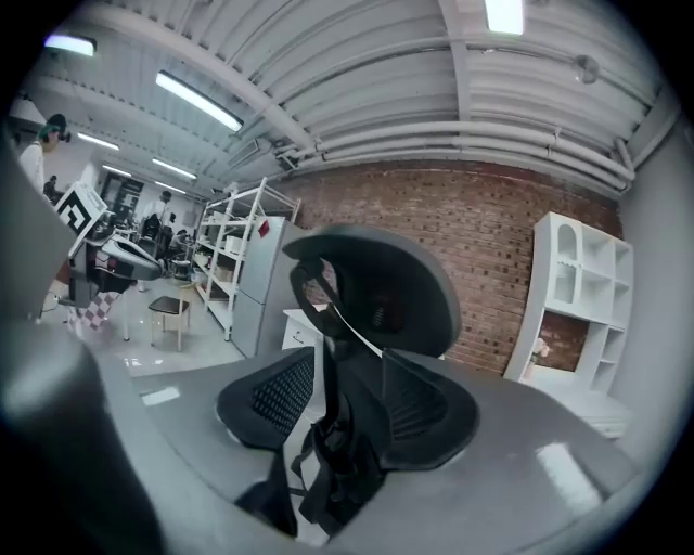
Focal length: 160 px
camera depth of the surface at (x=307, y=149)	1.8 m.
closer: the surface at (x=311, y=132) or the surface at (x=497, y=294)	The surface at (x=497, y=294).
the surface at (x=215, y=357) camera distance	1.3 m.
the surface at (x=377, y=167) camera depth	1.8 m.
